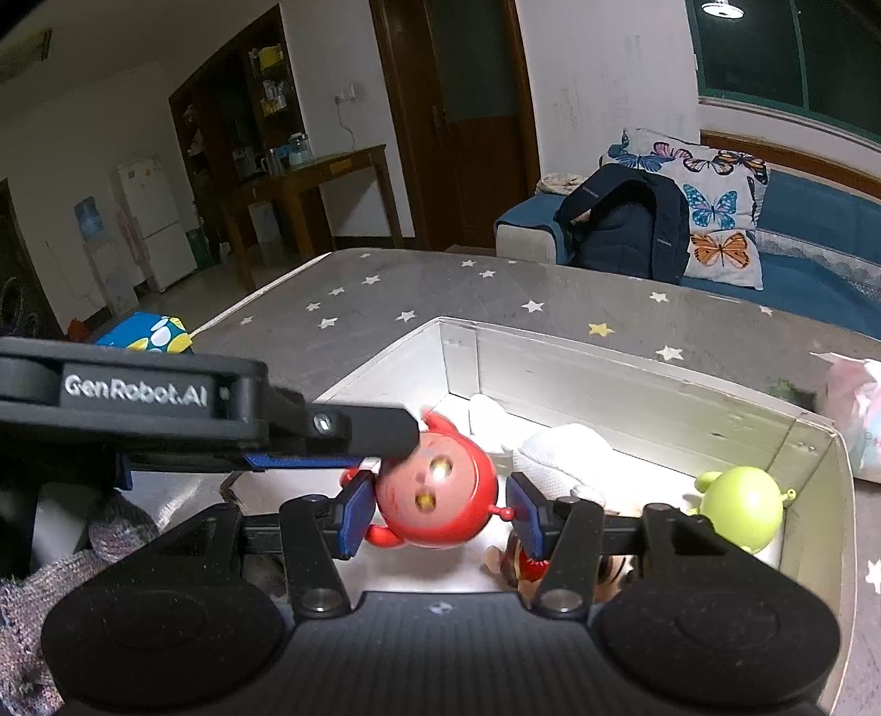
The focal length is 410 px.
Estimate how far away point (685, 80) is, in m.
1.129
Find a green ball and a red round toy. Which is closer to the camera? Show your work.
Green ball: pixel (741, 503), depth ≈ 14.9 cm
Red round toy: pixel (435, 498), depth ≈ 12.8 cm
Compare the depths: 12.8 < 14.9
Closer: red round toy
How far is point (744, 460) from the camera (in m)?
0.189
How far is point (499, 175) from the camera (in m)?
2.141
